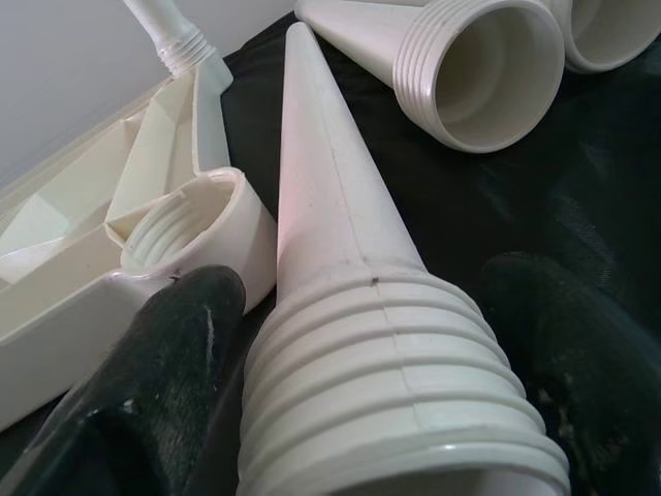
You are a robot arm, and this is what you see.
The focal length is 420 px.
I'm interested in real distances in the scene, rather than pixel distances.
Q: I'd like to know the distance between the spot at 290,120 and the spot at 606,346. Reply in plain English.
A: I'd say 14.7 centimeters.
Q: I'd like to know which is nearer the camera: the spot at 591,398 or the spot at 301,63. Reply in plain English.
A: That would be the spot at 591,398.
Q: What distance separates the spot at 591,398 from the spot at 438,36? Reply in plain English.
A: approx 11.5 centimeters
Q: Depth to the spot at 438,36, please. Reply in plain English.
A: Roughly 13.4 centimeters.
Q: Depth ordering question: the spot at 606,346 in front of the spot at 200,32 relative to the camera?
A: Yes
Q: What distance is the spot at 422,400 from the camera at? Reply in plain English.
A: Around 5.8 centimeters.
Q: How far is the spot at 422,400 to the spot at 200,32? Reply in plain English.
A: It comes to 47.8 centimeters.
Q: Depth estimate for the spot at 290,120, please. Reply in plain English.
A: The spot at 290,120 sits about 17.8 centimeters away.
